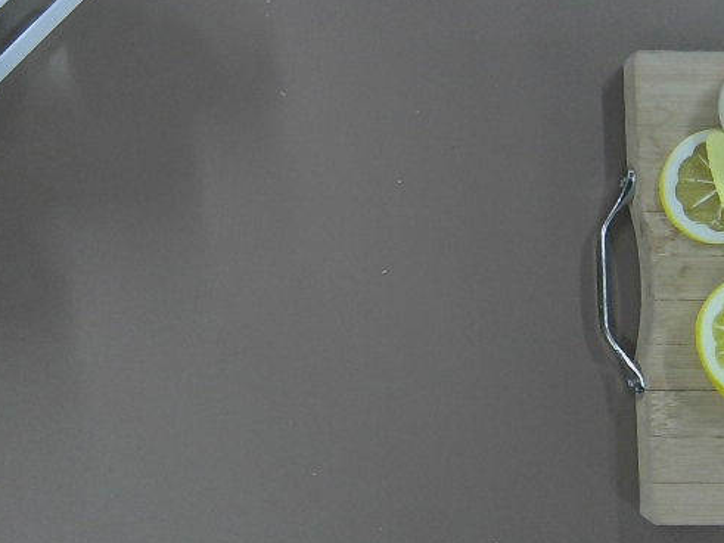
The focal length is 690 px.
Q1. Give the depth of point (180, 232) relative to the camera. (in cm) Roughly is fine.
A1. roughly 36 cm

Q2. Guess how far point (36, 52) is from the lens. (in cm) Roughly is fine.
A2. roughly 37 cm

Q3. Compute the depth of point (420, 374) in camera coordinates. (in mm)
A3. roughly 354 mm

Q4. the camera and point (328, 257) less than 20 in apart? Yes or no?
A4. yes

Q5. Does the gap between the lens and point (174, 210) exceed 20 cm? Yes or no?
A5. yes

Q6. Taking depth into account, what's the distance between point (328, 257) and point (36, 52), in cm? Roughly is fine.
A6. roughly 19 cm

